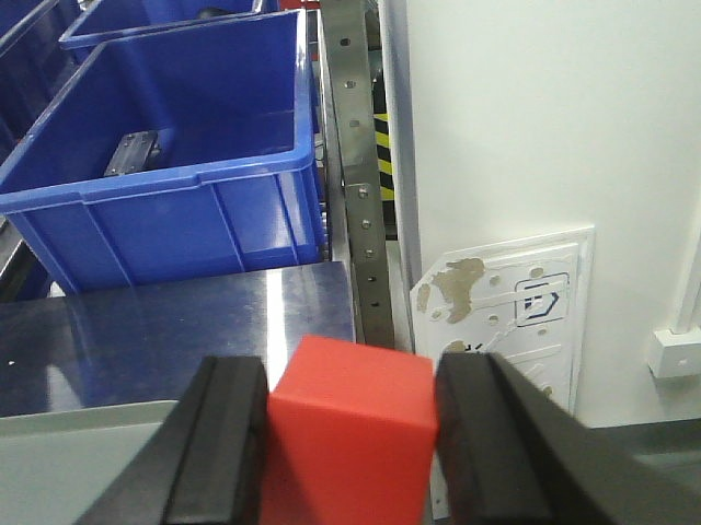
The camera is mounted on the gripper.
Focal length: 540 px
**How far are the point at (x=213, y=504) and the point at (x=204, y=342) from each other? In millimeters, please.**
Just about 481 millimeters.

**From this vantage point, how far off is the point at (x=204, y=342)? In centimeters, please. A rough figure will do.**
Depth: 53 centimeters.

